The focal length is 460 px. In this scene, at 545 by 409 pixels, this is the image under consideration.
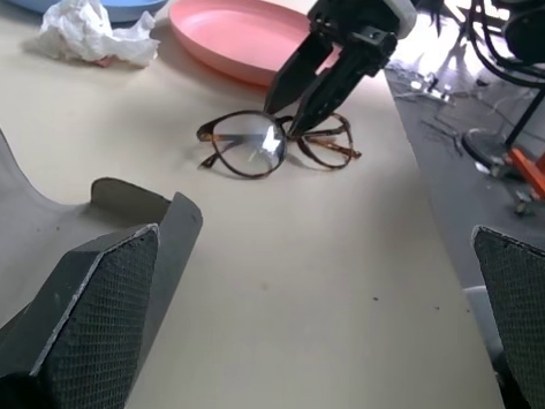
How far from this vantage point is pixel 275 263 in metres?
0.252

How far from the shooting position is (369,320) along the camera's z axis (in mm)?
239

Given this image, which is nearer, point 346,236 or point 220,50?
point 346,236

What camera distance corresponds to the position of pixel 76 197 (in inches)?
9.67

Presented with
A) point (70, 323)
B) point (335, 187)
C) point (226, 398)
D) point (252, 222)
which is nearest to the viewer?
point (70, 323)

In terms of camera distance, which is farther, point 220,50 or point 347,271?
point 220,50

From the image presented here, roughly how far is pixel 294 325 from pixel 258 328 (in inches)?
0.73

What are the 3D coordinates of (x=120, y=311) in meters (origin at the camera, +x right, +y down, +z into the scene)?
(-0.026, 0.019, 0.078)

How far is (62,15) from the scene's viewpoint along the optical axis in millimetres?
354

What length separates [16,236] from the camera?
215mm

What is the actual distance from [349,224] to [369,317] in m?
0.074

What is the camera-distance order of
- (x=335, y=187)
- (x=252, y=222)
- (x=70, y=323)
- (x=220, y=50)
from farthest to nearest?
(x=220, y=50), (x=335, y=187), (x=252, y=222), (x=70, y=323)

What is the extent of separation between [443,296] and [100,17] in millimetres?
330

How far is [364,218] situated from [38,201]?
0.646 ft

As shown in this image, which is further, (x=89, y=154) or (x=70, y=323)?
(x=89, y=154)

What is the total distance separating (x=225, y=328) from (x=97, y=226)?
0.085 metres

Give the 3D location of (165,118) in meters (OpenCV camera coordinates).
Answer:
(-0.078, -0.063, 0.331)

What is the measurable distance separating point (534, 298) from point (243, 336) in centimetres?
15.1

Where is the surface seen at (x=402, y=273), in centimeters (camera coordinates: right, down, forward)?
(7.9, 4.2, 27.3)

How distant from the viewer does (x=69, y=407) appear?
6.1 centimetres

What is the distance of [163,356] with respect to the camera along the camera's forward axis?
0.630 feet

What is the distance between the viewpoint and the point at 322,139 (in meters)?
0.366

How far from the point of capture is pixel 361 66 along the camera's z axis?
0.303 metres
